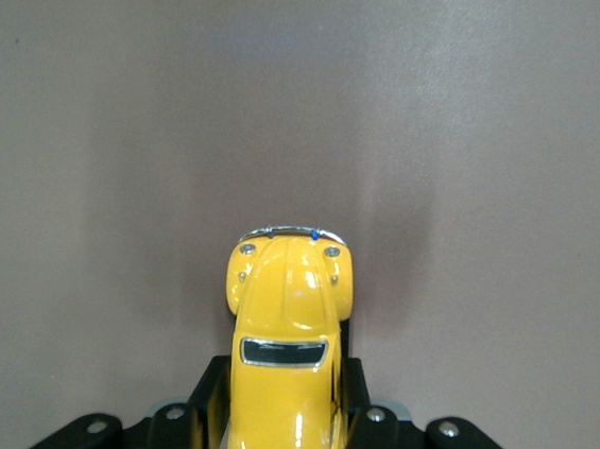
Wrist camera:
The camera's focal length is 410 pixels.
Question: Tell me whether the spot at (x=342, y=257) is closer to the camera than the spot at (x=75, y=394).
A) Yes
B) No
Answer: A)

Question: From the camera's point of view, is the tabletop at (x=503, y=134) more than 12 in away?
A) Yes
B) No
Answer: B)

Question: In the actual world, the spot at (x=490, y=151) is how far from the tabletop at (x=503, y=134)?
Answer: 0.3 in.

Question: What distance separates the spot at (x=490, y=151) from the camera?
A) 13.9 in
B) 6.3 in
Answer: B)

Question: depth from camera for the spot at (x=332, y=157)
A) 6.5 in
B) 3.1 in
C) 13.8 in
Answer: A)

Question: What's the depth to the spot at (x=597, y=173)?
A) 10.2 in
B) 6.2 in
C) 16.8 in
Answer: B)

